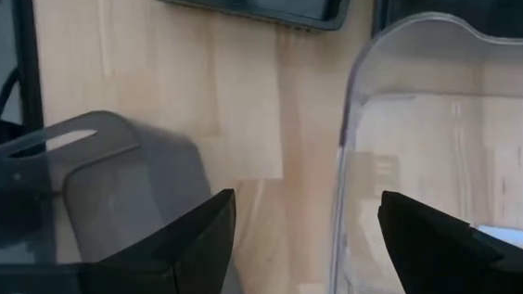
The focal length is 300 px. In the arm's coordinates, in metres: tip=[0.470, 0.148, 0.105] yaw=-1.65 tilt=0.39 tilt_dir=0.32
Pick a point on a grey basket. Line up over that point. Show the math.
Grey basket: pixel (109, 193)
Going straight down, the gripper lands at: (321, 175)
Gap right in the picture: about -0.165 m
Gap up in the picture: about -0.016 m
Picture right, in the arm's axes = (cos(yaw), sin(yaw)) = (cos(-1.65), sin(-1.65)) = (-0.079, -0.997)
Picture up, in the arm's axes = (-sin(yaw), cos(yaw)) = (0.997, -0.079)
Move = gap right * picture right + gap up * picture up = -0.165 * (-0.079, -0.997) + (-0.016) * (0.997, -0.079) = (-0.003, 0.166) m
Goal = tip + move = (0.470, 0.148) + (-0.003, 0.166) = (0.467, 0.314) m
Length of the move = sqrt((-0.003)^2 + 0.166^2) = 0.166 m
Lined up before the move (within 0.02 m)? 0.166 >= 0.02, so no
